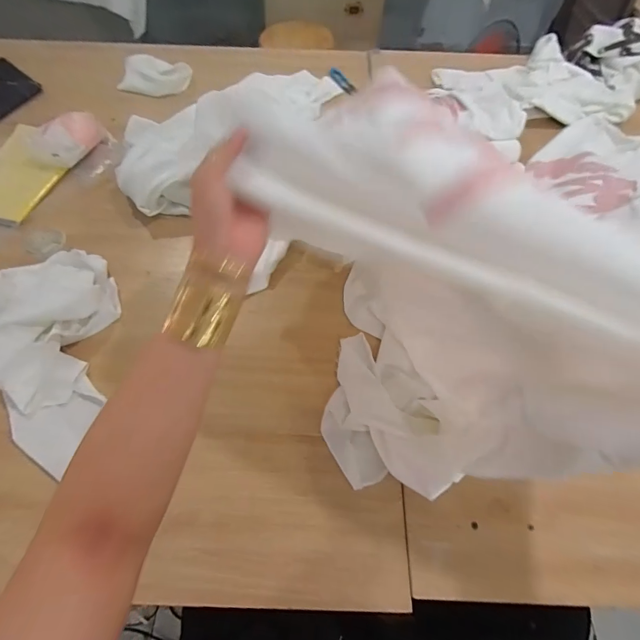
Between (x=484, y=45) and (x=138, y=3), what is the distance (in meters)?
1.45

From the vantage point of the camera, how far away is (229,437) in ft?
1.51

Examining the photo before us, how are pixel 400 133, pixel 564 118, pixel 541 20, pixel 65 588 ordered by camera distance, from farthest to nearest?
pixel 541 20 → pixel 564 118 → pixel 400 133 → pixel 65 588

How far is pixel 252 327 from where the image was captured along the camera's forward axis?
54.4cm

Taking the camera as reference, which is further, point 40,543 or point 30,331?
point 30,331

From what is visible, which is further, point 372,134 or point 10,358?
point 10,358

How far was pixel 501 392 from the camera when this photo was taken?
37.4 cm

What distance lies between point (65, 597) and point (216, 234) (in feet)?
0.81

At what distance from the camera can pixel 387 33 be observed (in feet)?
7.47

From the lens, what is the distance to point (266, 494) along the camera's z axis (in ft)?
1.48

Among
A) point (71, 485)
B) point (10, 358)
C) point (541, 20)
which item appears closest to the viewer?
point (71, 485)

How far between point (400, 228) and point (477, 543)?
383 millimetres

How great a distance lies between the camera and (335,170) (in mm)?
275

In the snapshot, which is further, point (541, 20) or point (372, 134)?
point (541, 20)

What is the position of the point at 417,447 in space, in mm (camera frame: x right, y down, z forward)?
(114, 148, 427)

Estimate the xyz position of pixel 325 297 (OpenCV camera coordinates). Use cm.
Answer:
(0.8, -3.8, 59.6)

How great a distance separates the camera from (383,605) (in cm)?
40.3

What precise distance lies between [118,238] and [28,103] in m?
0.51

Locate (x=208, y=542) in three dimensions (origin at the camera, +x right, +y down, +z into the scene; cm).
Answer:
(-12.7, 25.5, 42.1)

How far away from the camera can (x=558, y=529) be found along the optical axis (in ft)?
1.44

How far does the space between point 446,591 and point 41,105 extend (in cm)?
118.4

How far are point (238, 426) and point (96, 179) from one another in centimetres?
57.0

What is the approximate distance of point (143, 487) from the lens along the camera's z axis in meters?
0.26
